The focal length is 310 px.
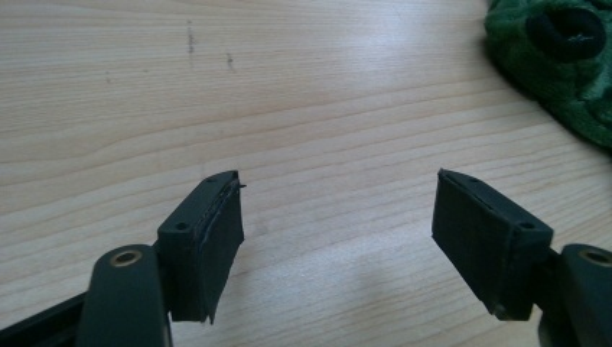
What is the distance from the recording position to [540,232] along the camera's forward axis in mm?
62

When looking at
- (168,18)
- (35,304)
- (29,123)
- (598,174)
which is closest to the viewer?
(35,304)

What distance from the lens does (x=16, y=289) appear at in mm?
113

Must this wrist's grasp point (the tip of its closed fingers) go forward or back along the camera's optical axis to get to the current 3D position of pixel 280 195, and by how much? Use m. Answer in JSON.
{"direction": "forward", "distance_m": 0.028}

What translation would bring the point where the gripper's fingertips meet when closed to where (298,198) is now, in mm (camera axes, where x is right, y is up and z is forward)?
(-13, -4, 28)

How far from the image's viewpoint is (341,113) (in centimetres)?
16.8

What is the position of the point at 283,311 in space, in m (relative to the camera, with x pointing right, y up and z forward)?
(-0.009, -0.052, 0.119)

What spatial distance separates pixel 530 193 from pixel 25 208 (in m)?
0.229

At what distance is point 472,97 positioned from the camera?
18.5cm

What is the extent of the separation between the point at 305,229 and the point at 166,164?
0.230 feet

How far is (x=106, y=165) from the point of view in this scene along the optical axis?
0.140 m

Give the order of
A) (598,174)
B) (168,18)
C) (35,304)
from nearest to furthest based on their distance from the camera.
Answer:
1. (35,304)
2. (598,174)
3. (168,18)

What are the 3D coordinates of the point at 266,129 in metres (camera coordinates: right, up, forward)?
(-0.020, 0.022, 0.159)

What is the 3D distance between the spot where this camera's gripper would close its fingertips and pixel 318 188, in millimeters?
32

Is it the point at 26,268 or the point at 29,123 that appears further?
the point at 29,123

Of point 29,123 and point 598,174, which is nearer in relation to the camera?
point 29,123

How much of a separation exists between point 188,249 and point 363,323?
82 mm

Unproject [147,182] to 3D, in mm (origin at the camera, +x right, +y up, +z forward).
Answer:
(-70, -4, 138)

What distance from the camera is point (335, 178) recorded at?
14.9 centimetres

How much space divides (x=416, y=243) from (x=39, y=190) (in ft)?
0.535

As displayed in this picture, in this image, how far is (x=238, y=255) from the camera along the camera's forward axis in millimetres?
127

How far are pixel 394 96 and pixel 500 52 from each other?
0.076 metres

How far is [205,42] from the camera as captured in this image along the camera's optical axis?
184 mm

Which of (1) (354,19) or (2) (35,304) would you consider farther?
(1) (354,19)

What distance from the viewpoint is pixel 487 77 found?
195 mm

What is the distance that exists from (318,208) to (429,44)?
0.465 ft

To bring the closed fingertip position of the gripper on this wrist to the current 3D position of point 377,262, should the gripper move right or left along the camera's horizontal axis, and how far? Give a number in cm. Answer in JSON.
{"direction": "right", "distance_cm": 2.0}
